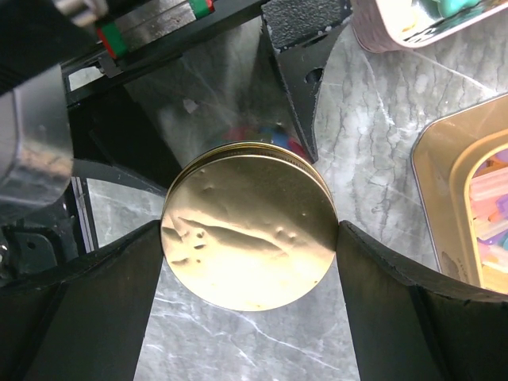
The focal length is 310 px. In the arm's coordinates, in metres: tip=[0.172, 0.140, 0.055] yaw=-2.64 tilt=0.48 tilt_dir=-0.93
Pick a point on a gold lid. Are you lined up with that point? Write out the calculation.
Gold lid: at (249, 226)
Going straight down, the gripper lands at: (249, 227)
Error right in the image ≈ 0.001 m
Error up in the image ≈ 0.006 m
Image right, in the arm's axes = (cos(yaw), sin(yaw)) = (cos(-2.64), sin(-2.64)) = (-0.877, -0.481)
Image up, in the arm's axes = (-sin(yaw), cos(yaw)) = (0.481, -0.877)
Move = error right × image right + error up × image up = 0.001 × (-0.877, -0.481) + 0.006 × (0.481, -0.877) = (0.002, -0.006) m
New position = tip + move = (0.172, 0.140) + (0.002, -0.006) = (0.174, 0.134) m
Distance to move = √(0.002² + (-0.006)²) = 0.006 m
Lined up (within 0.02 m)? 0.006 < 0.02, so yes
